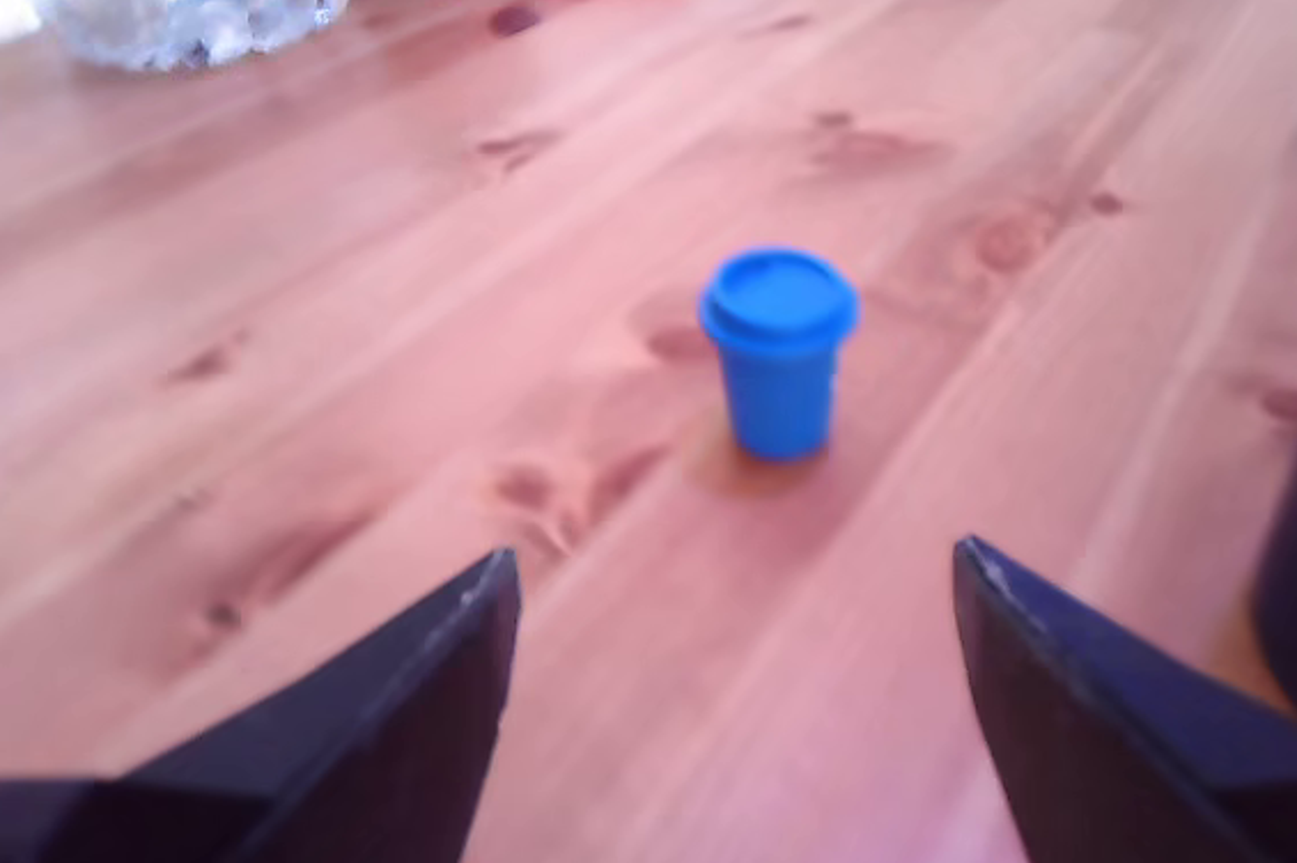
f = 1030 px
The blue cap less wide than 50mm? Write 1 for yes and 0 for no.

1

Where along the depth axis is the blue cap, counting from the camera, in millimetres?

about 233mm

